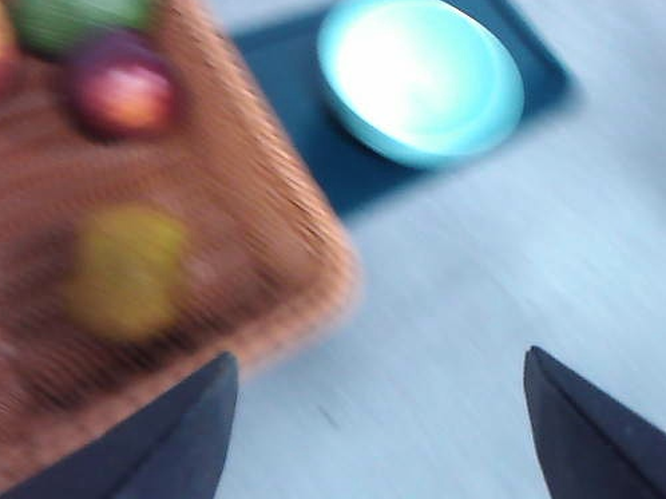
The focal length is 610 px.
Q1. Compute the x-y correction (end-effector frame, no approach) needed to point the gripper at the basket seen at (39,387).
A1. Left 170 millimetres, down 111 millimetres.

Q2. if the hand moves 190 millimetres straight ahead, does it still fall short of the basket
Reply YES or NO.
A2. NO.

